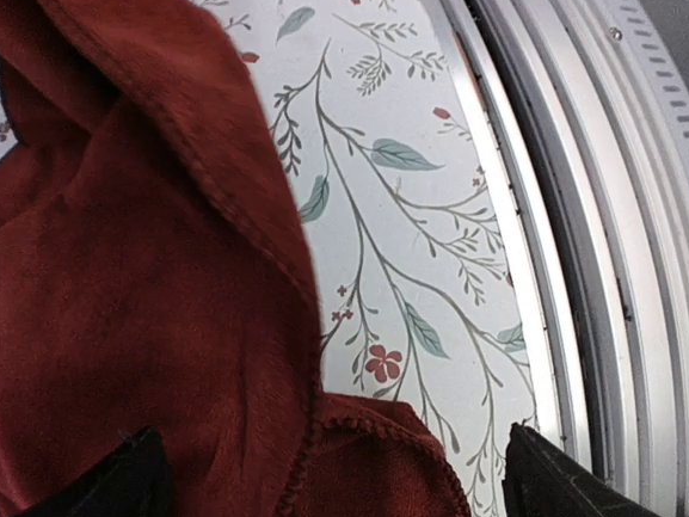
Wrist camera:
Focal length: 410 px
the spot at pixel <173, 377> observed depth ... 15.6 centimeters.
the spot at pixel <56, 466> distance from viewpoint ... 14.3 centimeters.
the spot at pixel <491, 299> distance from viewpoint ... 17.2 centimeters.
distance between the spot at pixel <56, 466> and the spot at pixel <491, 299> ... 21.9 centimeters.
camera-to-spot at pixel <460, 506> distance ... 14.7 centimeters.
real distance the spot at pixel <173, 377> to the spot at pixel <626, 108> ... 27.4 centimeters.
